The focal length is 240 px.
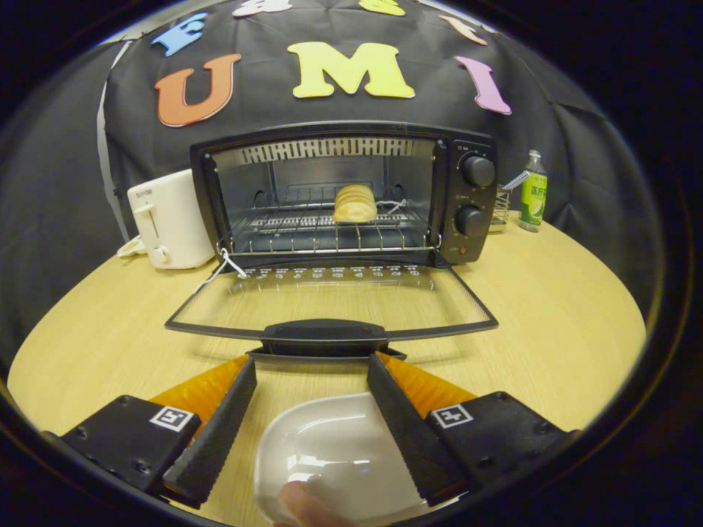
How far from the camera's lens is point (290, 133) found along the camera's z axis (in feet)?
0.581

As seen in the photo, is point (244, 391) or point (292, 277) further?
point (292, 277)

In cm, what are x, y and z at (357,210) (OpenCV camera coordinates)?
(0.7, -6.2, 23.8)

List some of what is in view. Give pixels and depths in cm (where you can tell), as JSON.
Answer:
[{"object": "small wire holder", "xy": [501, 208]}, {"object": "white bowl", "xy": [329, 450]}, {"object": "wire rack", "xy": [321, 233]}, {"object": "small green-labelled bottle", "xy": [532, 192]}, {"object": "white pop-up toaster", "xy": [168, 218], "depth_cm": 21.7}, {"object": "wooden table", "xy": [570, 344]}]

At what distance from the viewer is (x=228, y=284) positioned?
24.3 cm

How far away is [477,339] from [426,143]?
22.2cm

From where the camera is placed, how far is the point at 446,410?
0.067 meters

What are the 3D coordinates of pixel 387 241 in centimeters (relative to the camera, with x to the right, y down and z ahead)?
(4.0, -2.8, 26.2)

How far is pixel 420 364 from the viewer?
15.9 cm

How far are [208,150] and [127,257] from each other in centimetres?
33.3

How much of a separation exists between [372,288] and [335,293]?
40 millimetres

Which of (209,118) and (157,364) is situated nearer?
(157,364)

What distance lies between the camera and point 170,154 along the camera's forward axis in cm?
49.7

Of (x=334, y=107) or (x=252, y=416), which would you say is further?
(x=334, y=107)

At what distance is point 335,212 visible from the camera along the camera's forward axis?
0.794 feet

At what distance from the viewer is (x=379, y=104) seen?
53.2 cm

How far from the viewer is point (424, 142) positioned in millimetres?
209

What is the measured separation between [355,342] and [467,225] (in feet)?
0.595
